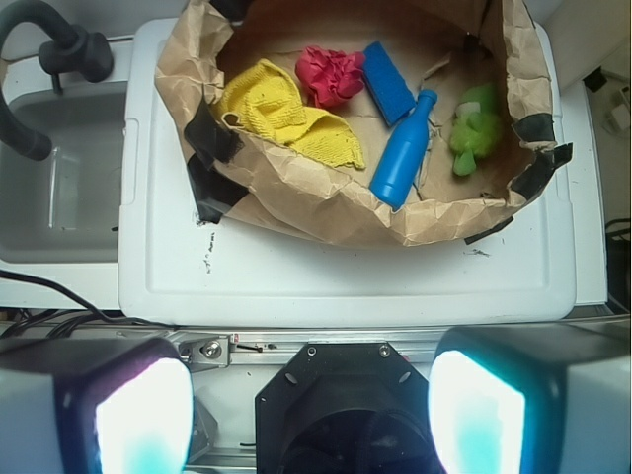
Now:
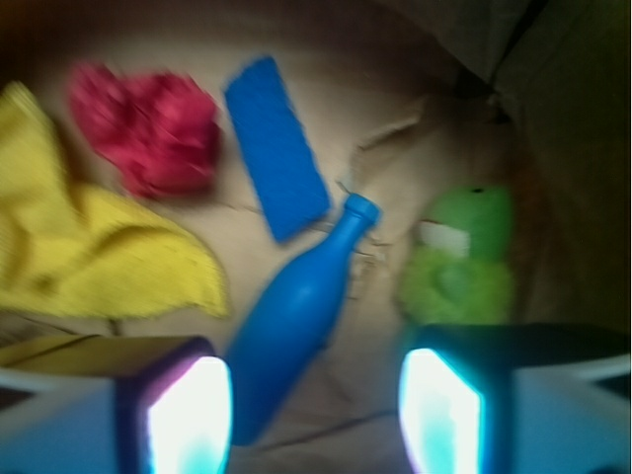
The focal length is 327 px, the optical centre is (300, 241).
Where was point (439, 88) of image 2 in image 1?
[456, 50]
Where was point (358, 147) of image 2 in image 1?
[423, 78]
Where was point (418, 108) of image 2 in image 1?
[448, 56]
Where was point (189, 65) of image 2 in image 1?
[334, 50]
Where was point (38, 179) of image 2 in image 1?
[283, 97]
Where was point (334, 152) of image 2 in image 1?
[409, 84]
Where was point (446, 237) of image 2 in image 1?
[469, 107]
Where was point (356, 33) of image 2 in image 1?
[413, 29]
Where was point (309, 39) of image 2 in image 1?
[391, 33]
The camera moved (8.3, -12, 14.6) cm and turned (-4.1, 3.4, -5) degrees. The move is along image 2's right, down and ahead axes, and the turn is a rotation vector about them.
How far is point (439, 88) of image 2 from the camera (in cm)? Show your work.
Same point in image 1: (456, 50)
Lens distortion: too large to triangulate
Estimated depth ≈ 14.5 cm
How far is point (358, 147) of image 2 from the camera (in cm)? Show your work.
Same point in image 1: (423, 78)
Lens distortion: small
Without the rotation = (423, 78) rotated by (4.1, -3.4, 5) degrees = (420, 63)
Parallax in y = 63 - 147 = -84 px
Pixels from centre = 63 - 241 = -178 px
Depth = (focal length · move down - pixels from centre · move ahead) / parallax = (327 · (-12) - (-178) · 14.6) / (-84) = (-3924 - (-2598.8)) / (-84) = -1325.2 / (-84) = 15.8 cm
